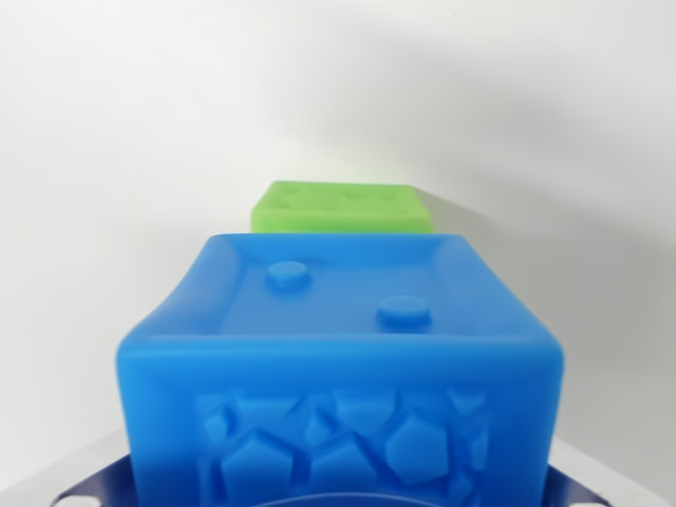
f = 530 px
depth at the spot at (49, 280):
21.6 cm
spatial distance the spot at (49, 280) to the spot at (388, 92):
15.2 cm
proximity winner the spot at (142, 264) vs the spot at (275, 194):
The spot at (275, 194)
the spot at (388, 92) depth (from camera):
19.4 cm
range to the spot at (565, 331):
21.9 cm
